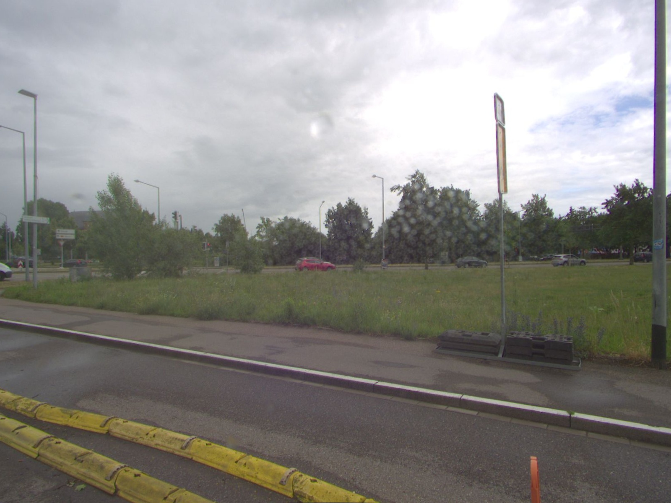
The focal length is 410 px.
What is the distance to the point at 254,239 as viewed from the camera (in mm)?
32234

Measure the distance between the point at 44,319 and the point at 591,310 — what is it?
13.5m

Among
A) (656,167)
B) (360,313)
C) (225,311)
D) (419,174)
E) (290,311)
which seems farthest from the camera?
(419,174)

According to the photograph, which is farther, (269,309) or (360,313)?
(269,309)

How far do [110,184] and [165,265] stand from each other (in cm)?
563

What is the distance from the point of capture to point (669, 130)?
5.18 m

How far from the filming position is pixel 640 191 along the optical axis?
5211 cm

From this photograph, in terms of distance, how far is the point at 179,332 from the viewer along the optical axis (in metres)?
8.08

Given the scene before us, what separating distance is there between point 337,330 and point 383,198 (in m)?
36.6

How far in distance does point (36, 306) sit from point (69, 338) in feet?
18.6

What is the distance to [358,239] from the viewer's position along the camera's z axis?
257ft

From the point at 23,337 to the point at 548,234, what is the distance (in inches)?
3404

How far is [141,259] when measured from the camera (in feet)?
77.8

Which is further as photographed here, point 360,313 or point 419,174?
point 419,174

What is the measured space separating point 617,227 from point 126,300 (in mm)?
59560

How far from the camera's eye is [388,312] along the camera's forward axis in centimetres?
938

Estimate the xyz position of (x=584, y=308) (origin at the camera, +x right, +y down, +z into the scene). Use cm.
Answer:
(674, 149, 1118)

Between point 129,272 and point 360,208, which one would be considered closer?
point 129,272

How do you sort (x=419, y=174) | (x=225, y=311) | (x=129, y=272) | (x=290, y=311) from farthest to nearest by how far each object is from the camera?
(x=419, y=174), (x=129, y=272), (x=225, y=311), (x=290, y=311)

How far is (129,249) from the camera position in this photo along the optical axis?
23.9m

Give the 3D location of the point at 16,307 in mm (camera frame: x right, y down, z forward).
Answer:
(-9632, 1630, 12322)

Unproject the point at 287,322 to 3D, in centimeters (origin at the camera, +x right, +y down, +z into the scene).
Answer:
(-99, 143, 853)

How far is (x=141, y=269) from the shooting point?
24377 mm
